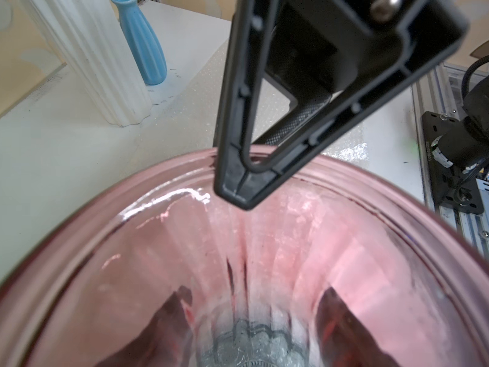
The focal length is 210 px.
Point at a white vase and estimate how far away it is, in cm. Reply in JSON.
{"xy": [77, 24], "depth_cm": 22.6}
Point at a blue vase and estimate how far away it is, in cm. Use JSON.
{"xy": [138, 32], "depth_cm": 32.3}
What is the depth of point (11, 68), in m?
0.357
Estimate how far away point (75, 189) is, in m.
0.289
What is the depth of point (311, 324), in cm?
15.3
